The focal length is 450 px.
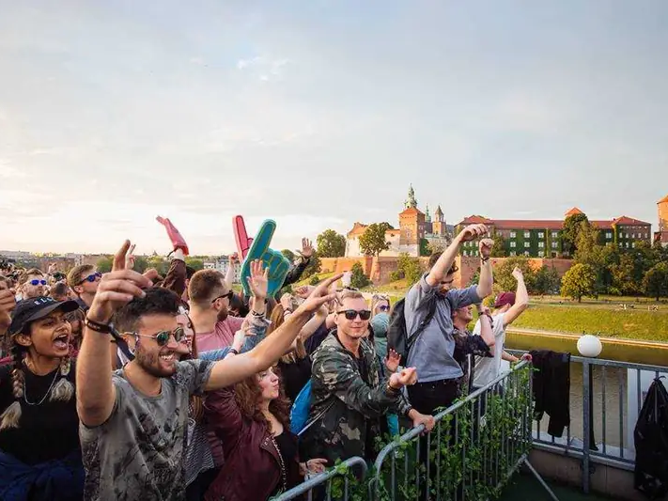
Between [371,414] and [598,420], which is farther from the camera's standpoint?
[598,420]

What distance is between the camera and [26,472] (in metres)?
2.16

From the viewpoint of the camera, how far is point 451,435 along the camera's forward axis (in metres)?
3.45

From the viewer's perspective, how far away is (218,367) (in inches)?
84.7

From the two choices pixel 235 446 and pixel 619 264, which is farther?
pixel 619 264

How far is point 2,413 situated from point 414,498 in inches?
94.1

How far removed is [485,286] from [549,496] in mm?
2341

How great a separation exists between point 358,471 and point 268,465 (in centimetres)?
48

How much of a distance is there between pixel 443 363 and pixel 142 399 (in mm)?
2637

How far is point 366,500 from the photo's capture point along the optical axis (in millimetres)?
2460

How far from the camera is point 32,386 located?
7.41 feet

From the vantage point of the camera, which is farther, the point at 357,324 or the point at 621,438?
the point at 621,438

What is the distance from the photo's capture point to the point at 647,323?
35.7 m

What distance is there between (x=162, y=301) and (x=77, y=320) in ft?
3.63

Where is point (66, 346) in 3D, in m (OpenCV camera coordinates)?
(-1.37, 0.49, 2.35)

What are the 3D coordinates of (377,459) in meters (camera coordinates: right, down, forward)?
(0.24, 1.13, 2.46)

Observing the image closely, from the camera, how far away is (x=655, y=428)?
4196 mm

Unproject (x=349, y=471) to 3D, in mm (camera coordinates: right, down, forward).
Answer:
(77, 1111, 2276)

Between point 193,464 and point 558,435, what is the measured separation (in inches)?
166

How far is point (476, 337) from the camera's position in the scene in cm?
440

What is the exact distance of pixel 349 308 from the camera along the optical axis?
9.75 feet

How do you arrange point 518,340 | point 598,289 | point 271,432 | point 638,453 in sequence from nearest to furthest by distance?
point 271,432 < point 638,453 < point 518,340 < point 598,289

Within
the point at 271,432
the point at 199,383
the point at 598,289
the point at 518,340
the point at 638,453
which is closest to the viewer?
the point at 199,383
